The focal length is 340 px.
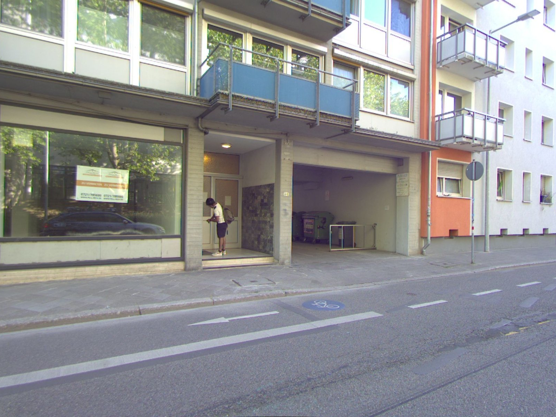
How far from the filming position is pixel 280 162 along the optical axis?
947 cm

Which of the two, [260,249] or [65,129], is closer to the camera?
[65,129]

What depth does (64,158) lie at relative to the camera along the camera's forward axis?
13849mm

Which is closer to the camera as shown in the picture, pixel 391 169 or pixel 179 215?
pixel 179 215

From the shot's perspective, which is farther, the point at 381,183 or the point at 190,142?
the point at 381,183

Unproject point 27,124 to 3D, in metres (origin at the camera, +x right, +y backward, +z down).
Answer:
(-4.85, -6.64, -1.57)

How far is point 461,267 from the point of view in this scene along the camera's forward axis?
10.1m

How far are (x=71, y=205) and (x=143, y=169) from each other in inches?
338

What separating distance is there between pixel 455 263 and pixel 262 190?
6324 millimetres

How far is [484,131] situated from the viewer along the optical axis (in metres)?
12.3

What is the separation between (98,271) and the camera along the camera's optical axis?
726 cm

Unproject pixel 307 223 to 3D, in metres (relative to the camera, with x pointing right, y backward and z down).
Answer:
(1.34, -15.65, 0.68)

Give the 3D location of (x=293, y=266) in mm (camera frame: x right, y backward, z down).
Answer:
(402, -8987, 1467)

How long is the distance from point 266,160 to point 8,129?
19.6ft

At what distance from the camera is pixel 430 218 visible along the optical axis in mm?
12478

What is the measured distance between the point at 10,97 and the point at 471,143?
13500 millimetres

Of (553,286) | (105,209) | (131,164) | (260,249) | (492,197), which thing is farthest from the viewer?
(105,209)

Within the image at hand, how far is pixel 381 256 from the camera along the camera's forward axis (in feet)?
36.8

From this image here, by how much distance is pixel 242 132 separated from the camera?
8.97 m

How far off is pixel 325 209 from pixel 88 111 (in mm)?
10341

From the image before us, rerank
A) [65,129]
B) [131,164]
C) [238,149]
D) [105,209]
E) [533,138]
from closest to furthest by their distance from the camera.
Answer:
[65,129] → [238,149] → [131,164] → [533,138] → [105,209]

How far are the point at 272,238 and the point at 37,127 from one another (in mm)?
5914

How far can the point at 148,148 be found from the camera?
29.3 feet
